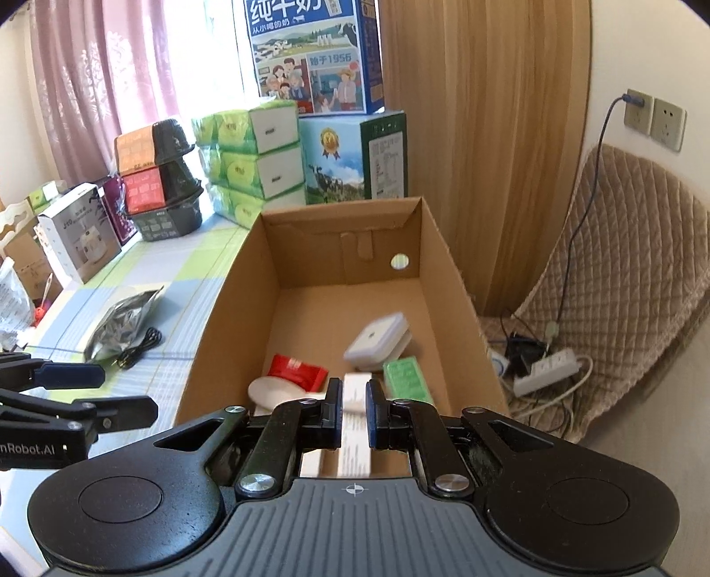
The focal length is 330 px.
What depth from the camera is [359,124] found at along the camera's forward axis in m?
0.466

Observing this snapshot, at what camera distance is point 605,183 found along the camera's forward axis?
0.502m

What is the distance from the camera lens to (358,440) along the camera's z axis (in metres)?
0.267

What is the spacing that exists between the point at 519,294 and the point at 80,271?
1180mm

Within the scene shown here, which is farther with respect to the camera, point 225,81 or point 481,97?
point 225,81

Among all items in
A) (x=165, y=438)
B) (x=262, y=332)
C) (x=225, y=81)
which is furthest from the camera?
(x=225, y=81)

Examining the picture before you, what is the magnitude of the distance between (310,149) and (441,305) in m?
0.397

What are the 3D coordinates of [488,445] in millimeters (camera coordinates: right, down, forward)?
(31, 32, 68)

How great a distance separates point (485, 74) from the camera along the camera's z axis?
530 mm

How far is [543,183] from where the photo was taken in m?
0.694

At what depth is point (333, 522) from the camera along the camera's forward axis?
0.047 metres

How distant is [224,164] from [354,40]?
1.106 ft

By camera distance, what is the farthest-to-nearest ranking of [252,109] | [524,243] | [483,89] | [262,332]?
[524,243]
[483,89]
[252,109]
[262,332]

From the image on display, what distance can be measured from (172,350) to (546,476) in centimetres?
47.0

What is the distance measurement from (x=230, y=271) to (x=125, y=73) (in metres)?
1.645

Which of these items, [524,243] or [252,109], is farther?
[524,243]

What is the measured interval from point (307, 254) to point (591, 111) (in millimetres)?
754

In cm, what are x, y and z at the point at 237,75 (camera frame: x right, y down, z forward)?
(-59.4, -117.5, 130.9)

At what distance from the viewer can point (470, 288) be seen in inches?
36.09

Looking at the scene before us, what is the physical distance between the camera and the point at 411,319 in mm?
425

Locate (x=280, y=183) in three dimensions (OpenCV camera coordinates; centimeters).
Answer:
(-12.9, -21.8, 54.5)

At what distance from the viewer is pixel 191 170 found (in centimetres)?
61.7

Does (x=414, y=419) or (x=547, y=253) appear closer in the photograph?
(x=414, y=419)
